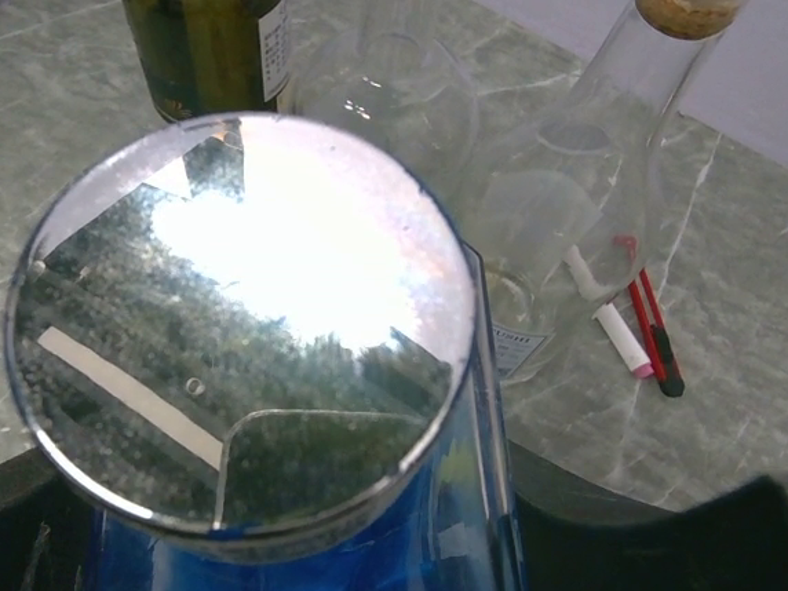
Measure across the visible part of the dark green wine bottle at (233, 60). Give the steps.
Real span ≈ 6.8 cm
Opposite edges: (141, 60), (288, 60)
Span in the image = 288 − 141 = 147 px
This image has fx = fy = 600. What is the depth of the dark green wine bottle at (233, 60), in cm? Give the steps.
Depth = focal length × real span ÷ span in the image = 600 × 6.8 ÷ 147 = 27.8 cm
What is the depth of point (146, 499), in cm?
6.2
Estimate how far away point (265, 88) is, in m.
0.279
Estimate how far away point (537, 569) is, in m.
0.072
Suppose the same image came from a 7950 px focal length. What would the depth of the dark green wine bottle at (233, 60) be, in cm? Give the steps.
Depth = focal length × real span ÷ span in the image = 7950 × 6.8 ÷ 147 = 367.8 cm
